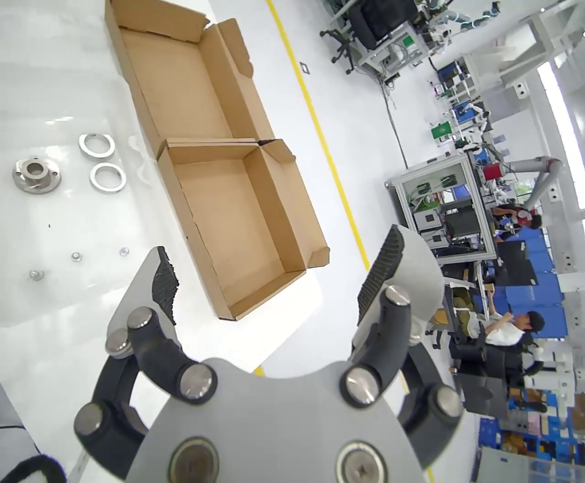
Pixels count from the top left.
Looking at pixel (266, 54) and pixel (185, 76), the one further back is pixel (266, 54).
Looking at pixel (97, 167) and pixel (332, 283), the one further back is pixel (332, 283).
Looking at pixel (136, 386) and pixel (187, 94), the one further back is pixel (187, 94).
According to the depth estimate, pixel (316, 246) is 71.5 cm from the camera.
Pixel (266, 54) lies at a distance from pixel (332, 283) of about 202.6 cm.
